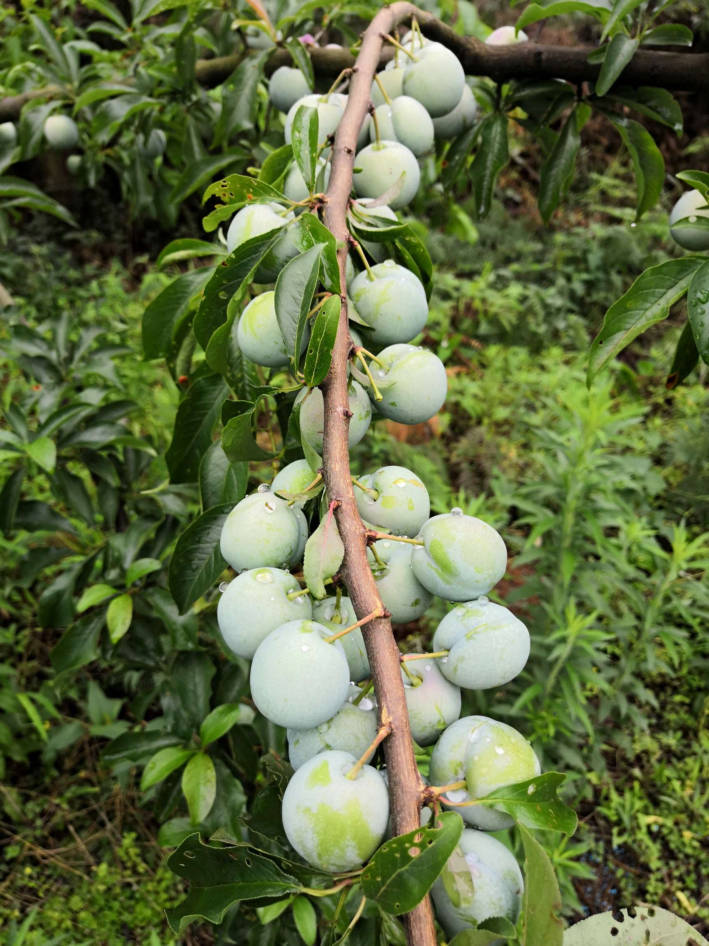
- the leaf with holes seen at x=408, y=866 depth: 27.4 centimetres
- the fruit stem seen at x=369, y=751 depth value: 30.0 centimetres
- depth to the green leaf seen at x=297, y=298: 36.4 centimetres
- point x=329, y=643 depth (from camera): 31.8 centimetres
- the green leaf seen at x=297, y=298 → the leaf with holes seen at x=408, y=866 length: 22.6 centimetres
